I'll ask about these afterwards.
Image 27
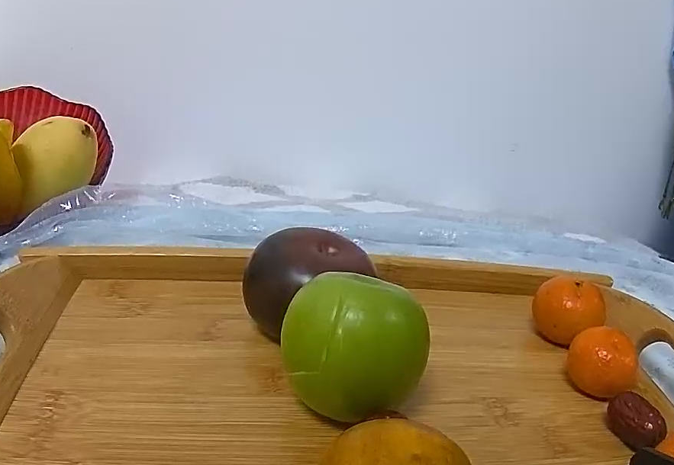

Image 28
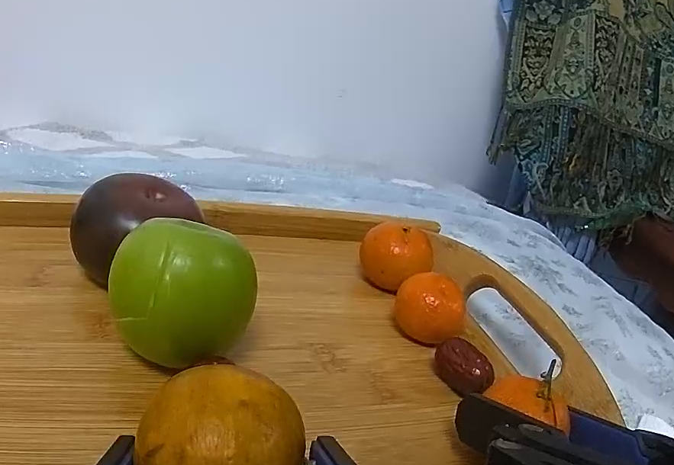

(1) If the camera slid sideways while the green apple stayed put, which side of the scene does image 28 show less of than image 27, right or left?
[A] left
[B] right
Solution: A
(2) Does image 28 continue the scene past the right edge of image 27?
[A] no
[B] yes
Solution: B
